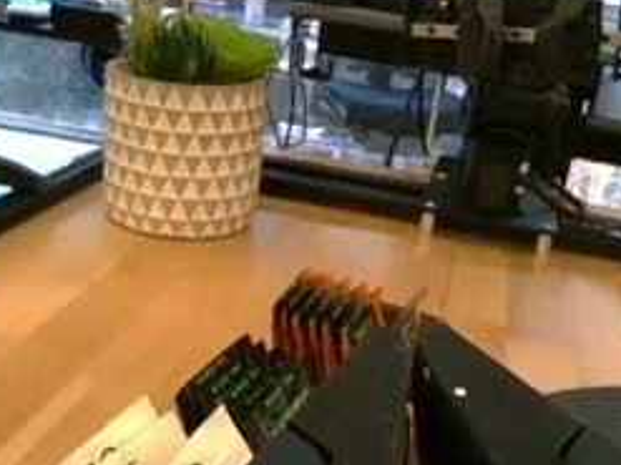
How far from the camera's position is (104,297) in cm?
55.7

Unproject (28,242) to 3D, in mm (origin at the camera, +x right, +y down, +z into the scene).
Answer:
(-213, 8, 623)

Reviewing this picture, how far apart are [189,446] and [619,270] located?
0.540 m

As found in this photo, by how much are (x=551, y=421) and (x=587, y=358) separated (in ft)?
1.674

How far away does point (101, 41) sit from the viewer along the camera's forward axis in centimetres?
206.9

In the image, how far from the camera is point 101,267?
0.600 meters

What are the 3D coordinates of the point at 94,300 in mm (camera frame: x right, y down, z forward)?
(-145, 46, 551)

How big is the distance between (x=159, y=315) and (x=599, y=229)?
1.391ft

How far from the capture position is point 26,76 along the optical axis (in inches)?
146.07

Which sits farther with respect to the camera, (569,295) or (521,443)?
(569,295)

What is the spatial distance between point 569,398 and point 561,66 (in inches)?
8.99

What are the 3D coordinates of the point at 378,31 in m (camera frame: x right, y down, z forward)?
(0.095, -0.280, 1.127)

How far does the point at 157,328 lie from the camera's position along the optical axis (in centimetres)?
52.3

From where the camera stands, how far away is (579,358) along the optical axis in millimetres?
552

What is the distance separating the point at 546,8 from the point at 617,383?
265 millimetres

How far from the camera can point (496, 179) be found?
748 mm

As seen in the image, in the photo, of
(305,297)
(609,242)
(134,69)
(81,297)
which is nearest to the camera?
(305,297)

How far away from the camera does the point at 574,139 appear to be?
1.050 metres

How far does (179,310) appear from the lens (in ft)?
1.804

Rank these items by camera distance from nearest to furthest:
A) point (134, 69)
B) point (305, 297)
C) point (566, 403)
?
point (305, 297) < point (566, 403) < point (134, 69)

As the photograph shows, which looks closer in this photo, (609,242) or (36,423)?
(36,423)

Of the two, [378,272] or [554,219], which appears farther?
[554,219]
